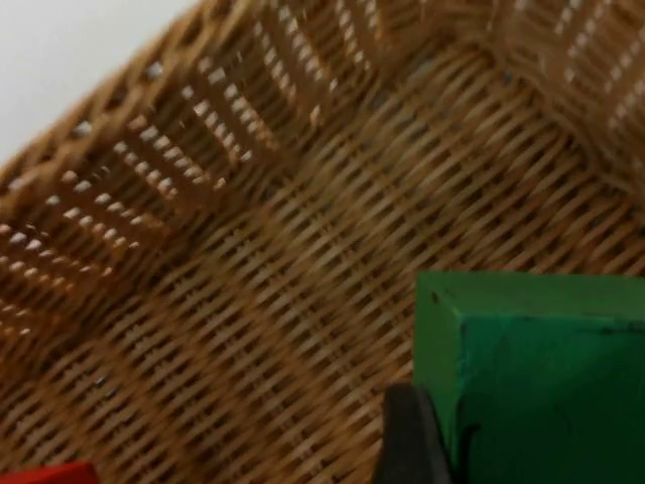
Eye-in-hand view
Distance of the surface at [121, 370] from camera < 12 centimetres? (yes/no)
no

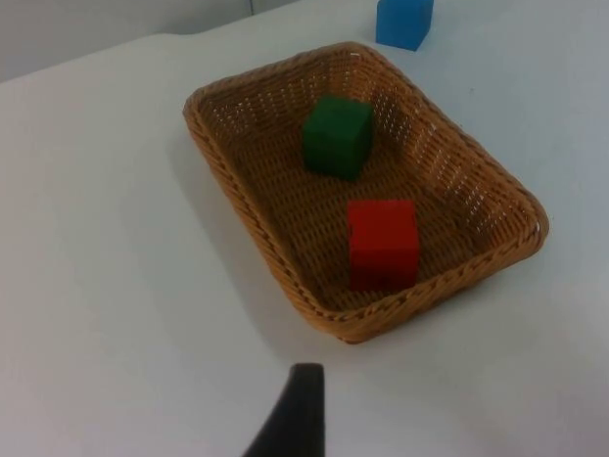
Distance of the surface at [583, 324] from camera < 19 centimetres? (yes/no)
no

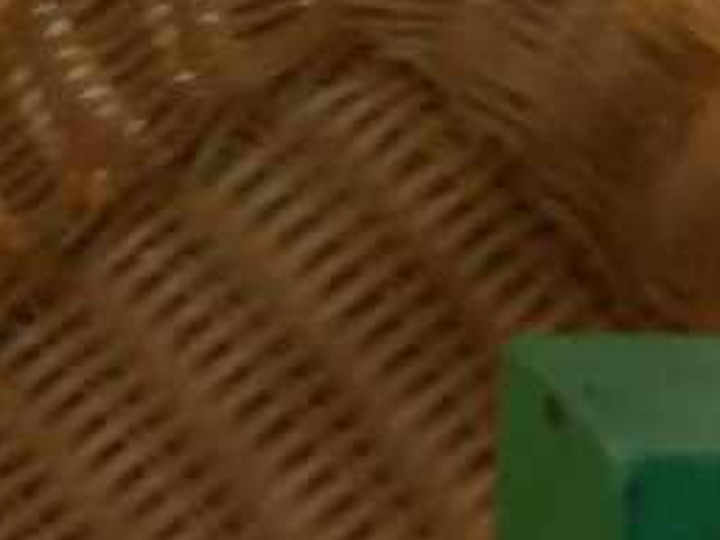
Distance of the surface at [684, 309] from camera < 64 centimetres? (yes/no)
yes

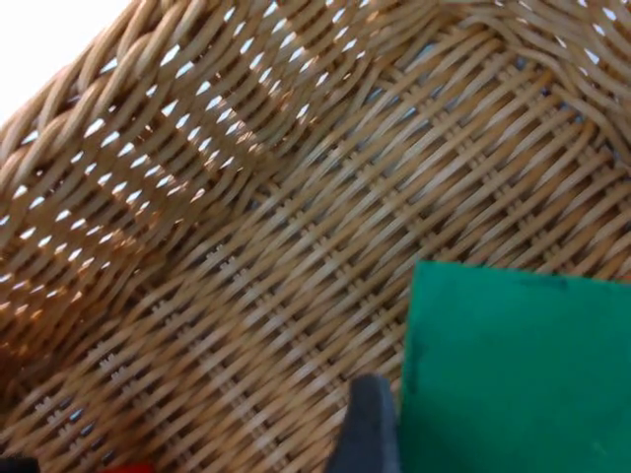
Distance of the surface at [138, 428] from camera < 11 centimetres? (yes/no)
no

